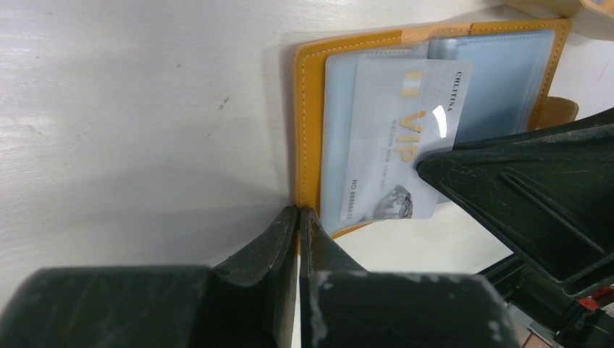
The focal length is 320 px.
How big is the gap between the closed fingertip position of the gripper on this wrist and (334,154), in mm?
31

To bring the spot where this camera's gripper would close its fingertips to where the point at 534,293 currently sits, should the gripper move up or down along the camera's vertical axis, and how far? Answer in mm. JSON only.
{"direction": "down", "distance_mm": 126}

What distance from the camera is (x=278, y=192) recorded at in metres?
0.145

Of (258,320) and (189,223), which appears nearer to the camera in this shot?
(258,320)

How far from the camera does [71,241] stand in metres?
0.106

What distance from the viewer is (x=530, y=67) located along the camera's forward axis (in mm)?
170

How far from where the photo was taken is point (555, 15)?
16.5cm

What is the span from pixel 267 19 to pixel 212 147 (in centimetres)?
5.0

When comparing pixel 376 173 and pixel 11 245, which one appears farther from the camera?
pixel 376 173

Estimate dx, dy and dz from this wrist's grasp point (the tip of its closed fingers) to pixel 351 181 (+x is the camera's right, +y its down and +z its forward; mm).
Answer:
(25, -15, 6)

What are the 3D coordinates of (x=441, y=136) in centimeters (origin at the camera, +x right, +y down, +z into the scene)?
(6.6, -2.1, 16.0)

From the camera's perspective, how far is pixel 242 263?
80 millimetres

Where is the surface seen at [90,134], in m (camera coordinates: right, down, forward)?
(-0.068, -0.013, 0.095)

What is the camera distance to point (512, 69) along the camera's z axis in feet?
0.547

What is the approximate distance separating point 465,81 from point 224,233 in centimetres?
13.4

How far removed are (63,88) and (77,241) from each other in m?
0.052

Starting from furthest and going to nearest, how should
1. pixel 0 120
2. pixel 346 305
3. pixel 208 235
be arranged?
pixel 208 235, pixel 0 120, pixel 346 305

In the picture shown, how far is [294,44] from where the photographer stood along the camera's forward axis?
0.387 ft

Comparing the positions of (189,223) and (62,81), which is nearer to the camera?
(62,81)

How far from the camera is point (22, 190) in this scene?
0.303 feet

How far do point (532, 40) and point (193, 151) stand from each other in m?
0.177

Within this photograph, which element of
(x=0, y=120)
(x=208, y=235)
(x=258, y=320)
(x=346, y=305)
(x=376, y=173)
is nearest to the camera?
(x=346, y=305)

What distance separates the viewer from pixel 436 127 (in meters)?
0.156

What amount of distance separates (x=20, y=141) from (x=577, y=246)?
0.673ft

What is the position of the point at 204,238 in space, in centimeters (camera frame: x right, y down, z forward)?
(-4.6, 2.6, 13.4)

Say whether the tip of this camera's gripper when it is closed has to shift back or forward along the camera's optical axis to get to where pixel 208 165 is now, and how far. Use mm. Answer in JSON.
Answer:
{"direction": "back", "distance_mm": 29}

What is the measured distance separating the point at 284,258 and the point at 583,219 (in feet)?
0.429
